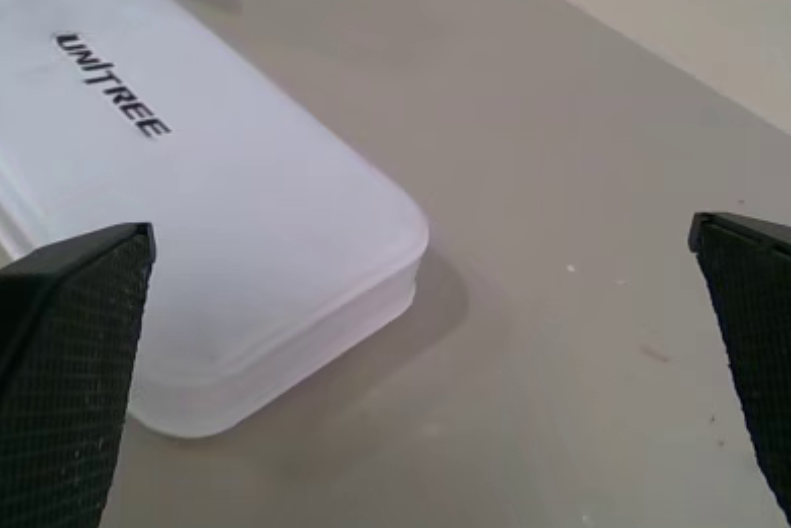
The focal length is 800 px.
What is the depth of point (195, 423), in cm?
17.6
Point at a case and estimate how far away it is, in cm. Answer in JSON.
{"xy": [77, 102], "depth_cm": 22.1}
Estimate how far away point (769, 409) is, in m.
0.08
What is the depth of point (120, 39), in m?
0.25
